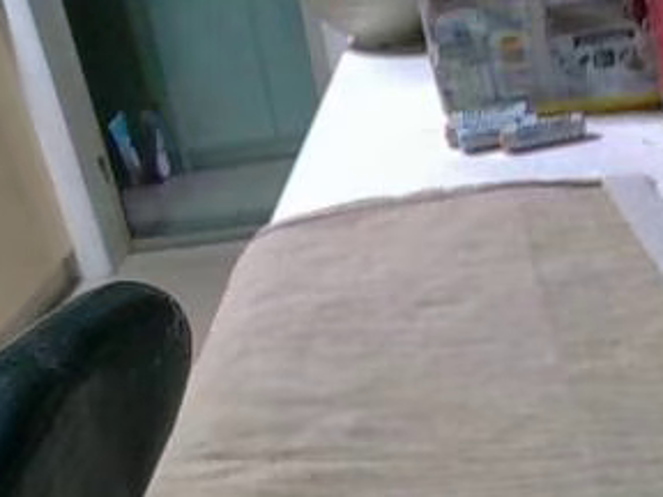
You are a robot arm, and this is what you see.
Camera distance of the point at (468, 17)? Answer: about 53.9cm
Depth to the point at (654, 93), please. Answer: about 52.0cm
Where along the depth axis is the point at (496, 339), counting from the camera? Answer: about 31.8cm
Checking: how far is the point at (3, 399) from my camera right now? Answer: about 7.3cm
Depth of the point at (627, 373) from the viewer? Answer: about 28.2cm
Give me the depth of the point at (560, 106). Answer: about 54.1cm
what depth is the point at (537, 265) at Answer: about 36.4cm
